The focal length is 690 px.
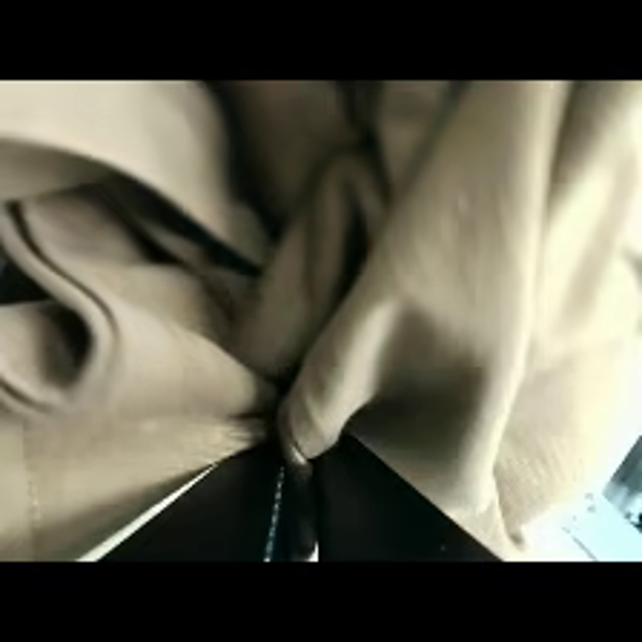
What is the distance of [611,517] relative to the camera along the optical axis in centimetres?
46.2
